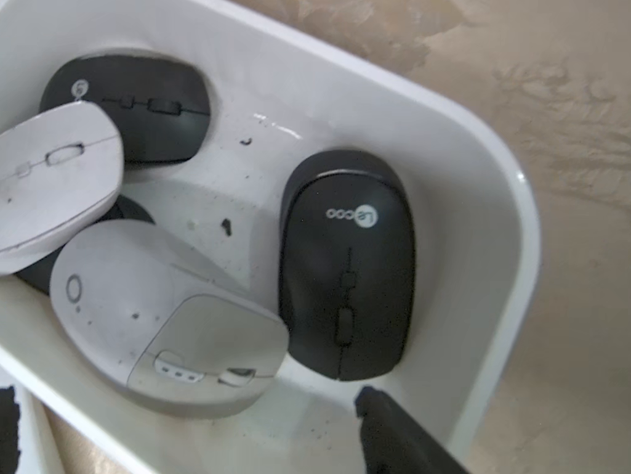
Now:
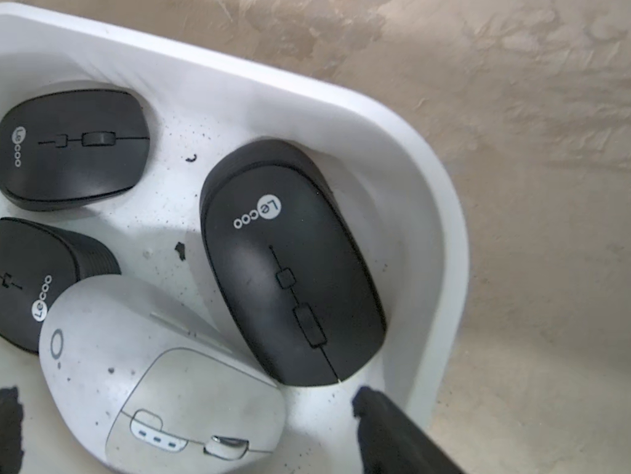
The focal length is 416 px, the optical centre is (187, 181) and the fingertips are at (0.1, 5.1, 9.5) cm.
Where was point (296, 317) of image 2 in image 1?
[337, 315]
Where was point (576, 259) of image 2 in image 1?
[566, 269]
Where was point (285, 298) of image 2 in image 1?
[337, 296]
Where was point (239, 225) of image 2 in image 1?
[328, 220]
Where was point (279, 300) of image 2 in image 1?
[329, 296]
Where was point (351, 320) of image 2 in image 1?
[381, 334]
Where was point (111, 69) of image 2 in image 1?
[188, 43]
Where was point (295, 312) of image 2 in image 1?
[339, 310]
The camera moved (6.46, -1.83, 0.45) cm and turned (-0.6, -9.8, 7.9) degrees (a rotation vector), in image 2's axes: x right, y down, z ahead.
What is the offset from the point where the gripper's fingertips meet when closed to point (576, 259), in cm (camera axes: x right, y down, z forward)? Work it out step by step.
Match in image 1: (566, 269)
Lens distortion: small
Corrected for the turn = (566, 269) rotated by (0.6, 9.8, -7.9) degrees = (732, 213)
Shift in x = 732 - 576 = 156 px
Pixels from centre = 732 - 187 = 545 px
Depth = (focal length * move right - pixels from centre * move ahead) / shift = (416 * 6.46 - 545 * 0.45) / 156 = (2687.36 - 245.25) / 156 = 2442.11 / 156 = 15.7 cm
Right of the camera: about 14.8 cm
Down from the camera: about 2.7 cm
From the fingertips = (right, down, depth) - fingertips = (14.8, 2.7, 15.7) - (0.1, 5.1, 9.5) = (14.7, -2.4, 6.2) cm
Between the fingers? no
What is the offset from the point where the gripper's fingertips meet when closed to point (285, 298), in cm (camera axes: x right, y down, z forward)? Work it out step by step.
Match in image 1: (337, 296)
Lens distortion: small
Corrected for the turn = (337, 296) rotated by (0.6, 9.8, -7.9) degrees = (439, 272)
Shift in x = 439 - 285 = 154 px
Pixels from centre = 439 - 187 = 252 px
Depth = (focal length * move right - pixels from centre * move ahead) / shift = (416 * 6.46 - 252 * 0.45) / 154 = (2687.36 - 113.4) / 154 = 2573.96 / 154 = 16.7 cm
Right of the camera: about 4.0 cm
Down from the camera: about 4.4 cm
From the fingertips = (right, down, depth) - fingertips = (4.0, 4.4, 16.7) - (0.1, 5.1, 9.5) = (3.9, -0.7, 7.2) cm
Between the fingers? no
